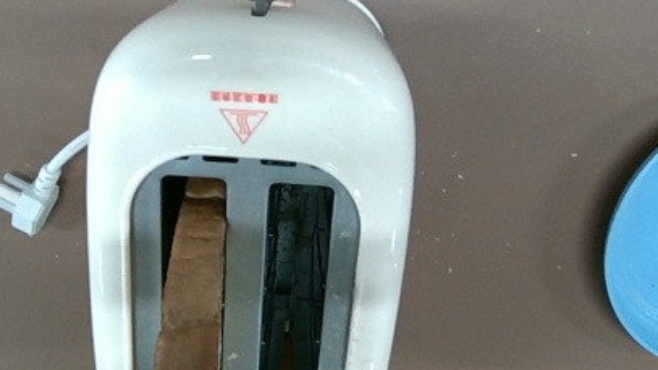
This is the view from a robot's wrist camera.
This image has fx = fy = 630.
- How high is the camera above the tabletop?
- 0.383m
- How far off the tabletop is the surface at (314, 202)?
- 0.149m
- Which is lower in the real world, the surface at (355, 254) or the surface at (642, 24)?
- the surface at (642, 24)
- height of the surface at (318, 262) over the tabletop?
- 0.149m
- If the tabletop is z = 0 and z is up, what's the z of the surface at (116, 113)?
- 0.163m
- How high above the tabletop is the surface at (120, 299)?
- 0.161m
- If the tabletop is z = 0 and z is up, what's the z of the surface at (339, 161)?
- 0.162m
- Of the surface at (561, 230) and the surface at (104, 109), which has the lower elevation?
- the surface at (561, 230)
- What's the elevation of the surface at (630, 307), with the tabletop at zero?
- 0.016m
